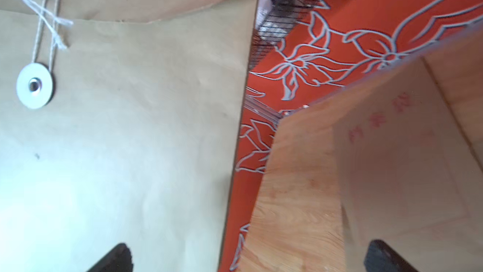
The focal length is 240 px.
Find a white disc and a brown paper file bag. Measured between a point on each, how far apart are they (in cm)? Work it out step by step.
White disc: at (35, 80), depth ≈ 17.6 cm
Brown paper file bag: at (32, 188), depth ≈ 16.9 cm
Offset across the image ≈ 7.1 cm
Depth offset = 17.6 - 16.9 = 0.7 cm
Straight-line distance = √(offset across the image² + depth offset²) = √(7.1² + 0.7²) = 7.1 cm
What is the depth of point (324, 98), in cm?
76.5
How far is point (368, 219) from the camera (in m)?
0.429
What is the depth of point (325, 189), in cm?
56.5
